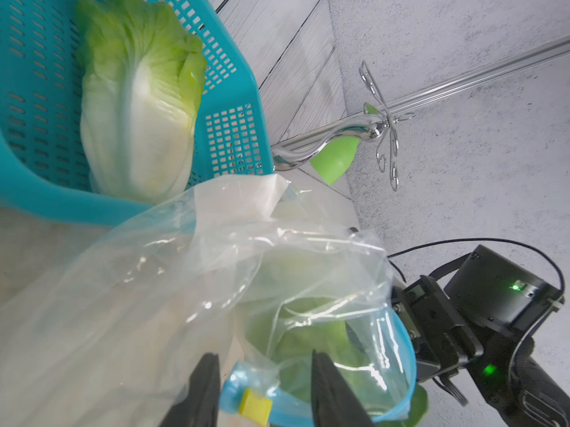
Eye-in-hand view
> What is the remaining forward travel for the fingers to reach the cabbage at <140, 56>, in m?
0.166 m.
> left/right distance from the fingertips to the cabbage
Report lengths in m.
Left by 0.088 m.
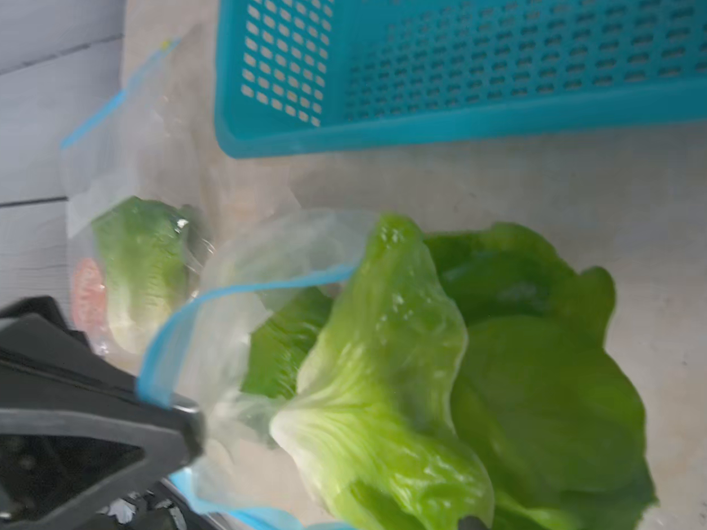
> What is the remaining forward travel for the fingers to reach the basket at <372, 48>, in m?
0.307 m.
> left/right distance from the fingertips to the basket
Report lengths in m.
Right by 0.042 m.
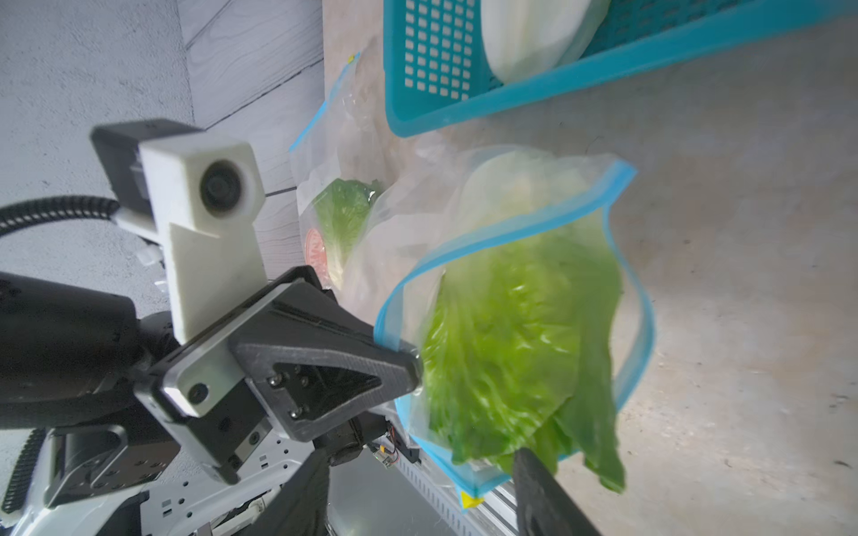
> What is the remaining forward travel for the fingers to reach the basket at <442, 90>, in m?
0.307 m.
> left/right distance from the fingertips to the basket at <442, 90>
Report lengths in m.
Right by 0.017 m.
